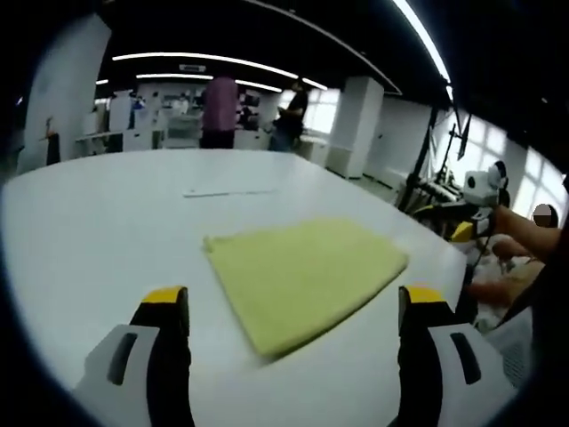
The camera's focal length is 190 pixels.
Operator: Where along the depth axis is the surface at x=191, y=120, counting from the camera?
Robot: approx. 181 centimetres
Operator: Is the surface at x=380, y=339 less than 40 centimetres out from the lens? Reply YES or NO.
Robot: YES
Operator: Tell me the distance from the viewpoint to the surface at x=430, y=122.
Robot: approx. 66 centimetres
